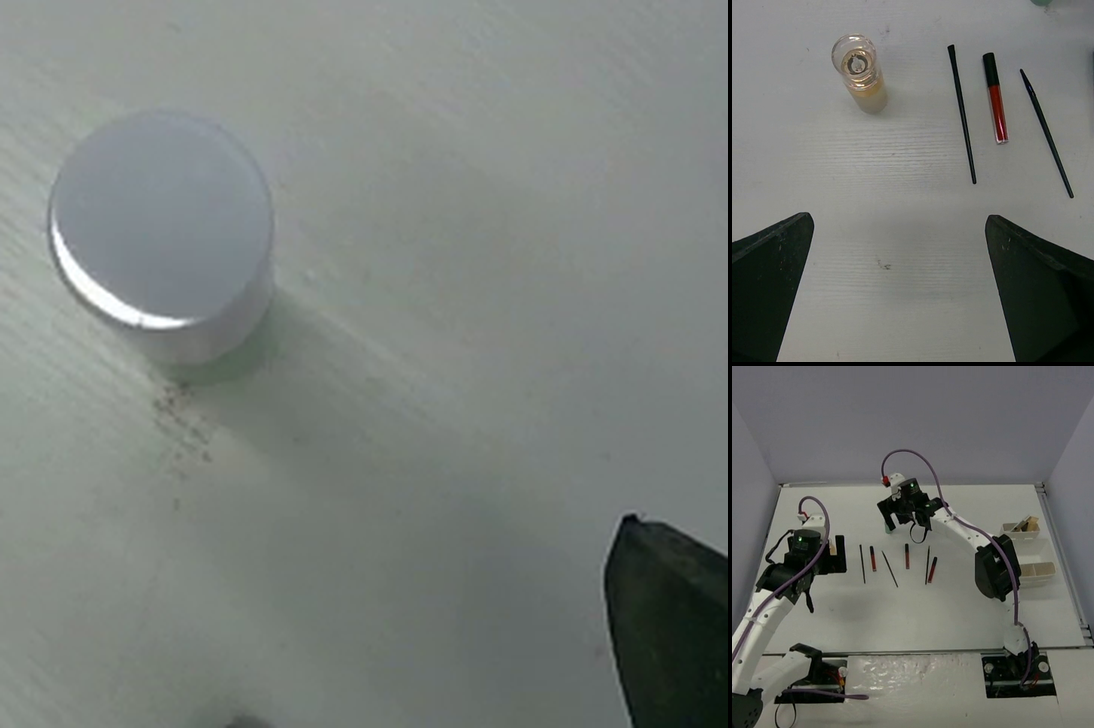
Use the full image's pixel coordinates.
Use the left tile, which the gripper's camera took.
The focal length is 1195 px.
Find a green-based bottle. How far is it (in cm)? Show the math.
Pixel: (161, 240)
Endpoints: (94, 310), (250, 154)
Apparent size = sqrt((250 - 94)^2 + (310 - 154)^2) = 221 px
Actual size ≈ 2.9 cm
Distance = focal length * actual size / apparent size = 1195 * 2.9 / 221 = 15.7 cm
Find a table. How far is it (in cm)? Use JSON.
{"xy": [665, 19], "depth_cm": 27.6}
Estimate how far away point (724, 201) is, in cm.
27.3
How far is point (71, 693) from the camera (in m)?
0.265
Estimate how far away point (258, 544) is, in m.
0.267
